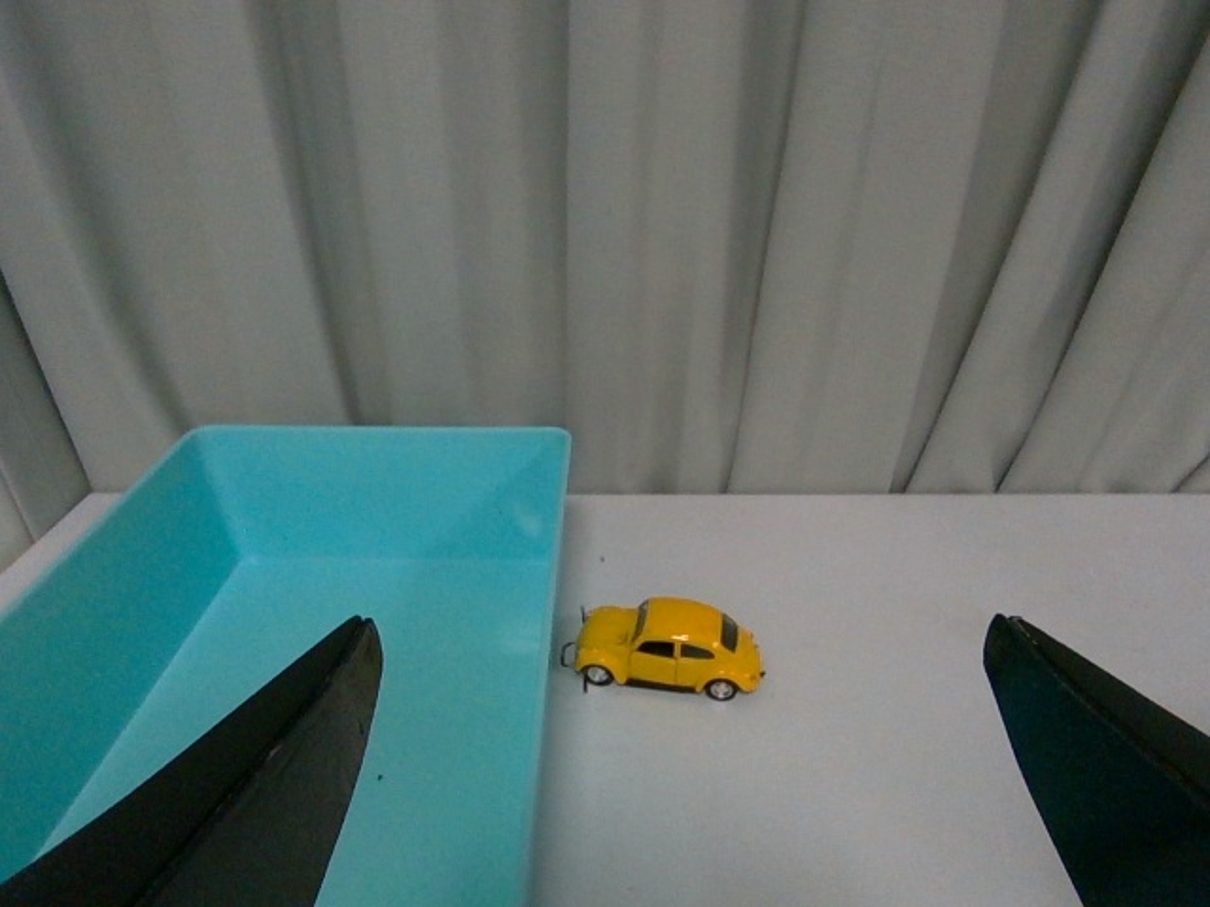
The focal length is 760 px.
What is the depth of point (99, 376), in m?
0.528
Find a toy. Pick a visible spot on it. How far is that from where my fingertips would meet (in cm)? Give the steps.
Where the fingertips would meet: at (670, 623), depth ≈ 10.2 cm
Toy: at (670, 643), depth ≈ 41.9 cm
Forward = object depth - fingertip depth = 41.9 - 10.2 = 31.7 cm
Right of the fingertips ≈ 2.8 cm
Down from the fingertips ≈ 7.8 cm
Straight-line distance = √(forward² + right² + down²) = √(31.7² + 2.8² + 7.8²) = 32.8 cm
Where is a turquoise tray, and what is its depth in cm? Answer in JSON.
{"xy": [261, 537], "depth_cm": 51.8}
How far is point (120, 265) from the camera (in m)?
0.492
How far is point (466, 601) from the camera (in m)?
0.493
